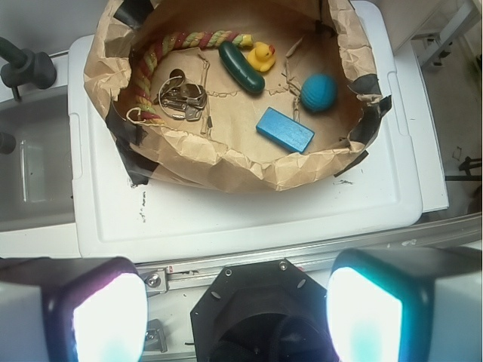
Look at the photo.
### If the camera pans right, will the grey tub at [37, 174] drift toward the middle of the frame?
Options: no | yes
no

### Trimming the image from the top edge downward, which of the white lid or the block at [284, 130] stays visible longer?
Options: the white lid | the block
the white lid

### With y measured upward from the image's bottom edge, is the y of the block at [284, 130] greater than the y of the white lid?
Options: yes | no
yes

